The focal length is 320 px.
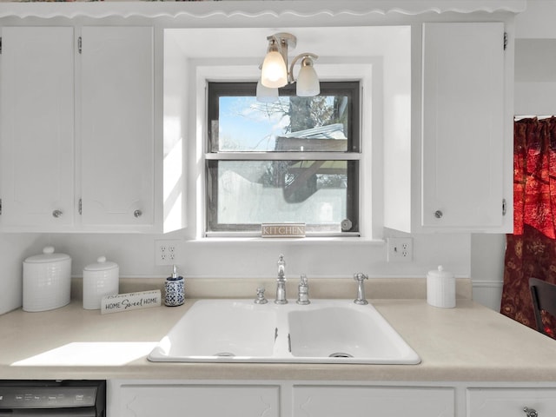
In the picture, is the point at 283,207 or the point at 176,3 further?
the point at 283,207

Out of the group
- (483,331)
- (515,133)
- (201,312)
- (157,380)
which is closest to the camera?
(157,380)

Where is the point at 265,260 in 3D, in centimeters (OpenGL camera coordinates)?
(-6, -26, -161)

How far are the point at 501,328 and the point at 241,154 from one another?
1.41m

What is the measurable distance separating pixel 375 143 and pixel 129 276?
143cm

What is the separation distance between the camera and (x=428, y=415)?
3.13 ft

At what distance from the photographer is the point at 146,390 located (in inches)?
38.2

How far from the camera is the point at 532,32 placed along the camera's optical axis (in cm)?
141

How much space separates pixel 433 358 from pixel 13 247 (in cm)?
174

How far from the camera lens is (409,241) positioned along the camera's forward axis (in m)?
1.59

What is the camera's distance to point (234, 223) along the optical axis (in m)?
1.78

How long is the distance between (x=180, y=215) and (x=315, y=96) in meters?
0.98

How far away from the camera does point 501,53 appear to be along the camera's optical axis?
1256 mm

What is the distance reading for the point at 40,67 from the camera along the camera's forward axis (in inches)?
50.2

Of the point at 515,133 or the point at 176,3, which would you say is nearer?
the point at 176,3

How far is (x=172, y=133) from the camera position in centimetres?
141

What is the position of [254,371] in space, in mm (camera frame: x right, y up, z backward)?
(-72, -492, -957)

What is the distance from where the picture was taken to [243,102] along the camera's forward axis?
1.79 meters

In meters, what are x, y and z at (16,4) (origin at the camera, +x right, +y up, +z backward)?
(-1.03, 0.81, -1.25)

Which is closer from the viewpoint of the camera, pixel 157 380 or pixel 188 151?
pixel 157 380

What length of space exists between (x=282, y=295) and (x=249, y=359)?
0.52 metres

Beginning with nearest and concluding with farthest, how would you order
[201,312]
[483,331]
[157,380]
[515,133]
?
[157,380] < [483,331] < [201,312] < [515,133]

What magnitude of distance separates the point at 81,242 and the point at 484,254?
7.06 feet
